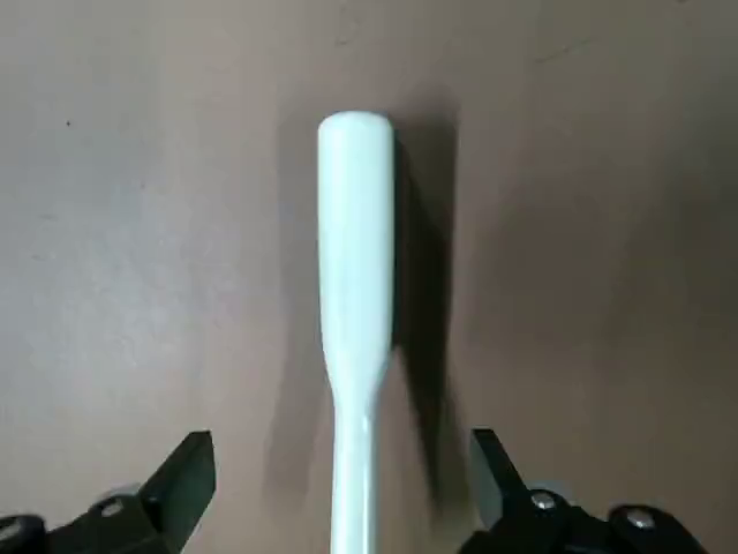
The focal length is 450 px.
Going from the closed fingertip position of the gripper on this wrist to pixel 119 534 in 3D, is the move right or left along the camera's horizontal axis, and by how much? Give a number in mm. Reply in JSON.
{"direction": "left", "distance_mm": 42}

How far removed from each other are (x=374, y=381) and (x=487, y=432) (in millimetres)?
96

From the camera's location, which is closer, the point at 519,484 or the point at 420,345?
the point at 519,484

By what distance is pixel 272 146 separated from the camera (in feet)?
0.916

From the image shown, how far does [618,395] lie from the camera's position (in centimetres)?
28.2

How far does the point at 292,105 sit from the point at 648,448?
12.37 inches

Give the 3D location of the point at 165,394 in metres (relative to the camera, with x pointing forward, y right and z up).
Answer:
(0.309, -0.142, -0.080)

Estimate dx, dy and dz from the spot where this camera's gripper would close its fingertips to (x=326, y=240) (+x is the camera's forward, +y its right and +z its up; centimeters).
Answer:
(7.3, -1.4, 7.4)

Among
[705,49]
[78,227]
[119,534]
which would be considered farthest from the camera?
[78,227]

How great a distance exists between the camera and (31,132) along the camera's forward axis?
0.291 m

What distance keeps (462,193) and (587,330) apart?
11.6cm

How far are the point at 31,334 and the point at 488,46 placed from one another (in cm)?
35.7

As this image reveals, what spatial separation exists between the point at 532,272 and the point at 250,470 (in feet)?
0.761

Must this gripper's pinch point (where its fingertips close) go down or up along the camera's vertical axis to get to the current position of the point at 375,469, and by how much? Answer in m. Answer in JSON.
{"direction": "down", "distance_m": 0.046}

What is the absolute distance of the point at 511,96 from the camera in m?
0.263

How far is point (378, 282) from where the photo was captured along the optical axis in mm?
229

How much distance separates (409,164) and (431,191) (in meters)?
0.021

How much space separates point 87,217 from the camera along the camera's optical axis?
296 millimetres

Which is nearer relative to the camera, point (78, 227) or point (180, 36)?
point (180, 36)

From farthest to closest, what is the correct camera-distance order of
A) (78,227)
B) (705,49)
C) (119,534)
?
(78,227)
(705,49)
(119,534)

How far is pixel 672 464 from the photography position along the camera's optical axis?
0.938ft

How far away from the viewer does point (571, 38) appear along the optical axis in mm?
256

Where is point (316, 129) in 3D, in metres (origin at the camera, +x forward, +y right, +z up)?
(0.275, -0.033, 0.092)

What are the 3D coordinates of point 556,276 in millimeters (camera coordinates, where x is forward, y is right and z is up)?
(275, 115, 2)

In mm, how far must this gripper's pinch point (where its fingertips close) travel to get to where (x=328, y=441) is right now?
158

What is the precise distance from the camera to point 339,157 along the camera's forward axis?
0.220m

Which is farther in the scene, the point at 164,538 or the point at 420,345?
the point at 420,345
